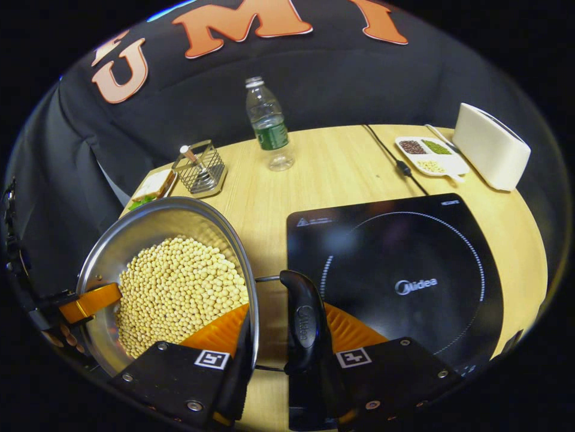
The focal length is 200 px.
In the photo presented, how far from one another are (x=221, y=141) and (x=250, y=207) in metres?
0.42

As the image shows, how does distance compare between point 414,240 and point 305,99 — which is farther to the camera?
point 305,99

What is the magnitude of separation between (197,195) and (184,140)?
1.195 feet

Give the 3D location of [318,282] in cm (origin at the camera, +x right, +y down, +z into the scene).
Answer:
(3.2, 7.2, 18.2)

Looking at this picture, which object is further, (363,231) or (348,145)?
(348,145)

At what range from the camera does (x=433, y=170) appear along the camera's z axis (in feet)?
0.99

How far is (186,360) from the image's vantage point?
0.05 m

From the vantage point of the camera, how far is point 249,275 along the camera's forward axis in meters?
0.12

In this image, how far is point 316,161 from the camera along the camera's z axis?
0.41 metres

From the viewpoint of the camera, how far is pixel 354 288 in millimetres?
169

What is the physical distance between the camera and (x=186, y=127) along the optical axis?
21.74 inches

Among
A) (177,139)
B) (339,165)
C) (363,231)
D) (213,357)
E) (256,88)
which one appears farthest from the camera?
(177,139)

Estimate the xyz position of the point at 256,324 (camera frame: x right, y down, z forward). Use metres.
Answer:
(-0.016, 0.068, 0.094)

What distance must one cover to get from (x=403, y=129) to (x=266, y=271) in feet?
1.86

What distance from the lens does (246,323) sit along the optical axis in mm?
98

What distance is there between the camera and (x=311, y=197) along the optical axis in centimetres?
33.9

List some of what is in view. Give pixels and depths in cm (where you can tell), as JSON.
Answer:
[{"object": "black cord", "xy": [393, 159]}, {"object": "white toaster", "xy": [492, 147]}, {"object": "pot", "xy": [159, 213], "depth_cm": 19.1}, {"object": "black induction cooktop", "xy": [405, 251], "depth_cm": 18.1}, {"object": "water bottle", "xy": [269, 123]}]

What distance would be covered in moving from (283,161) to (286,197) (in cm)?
10.4
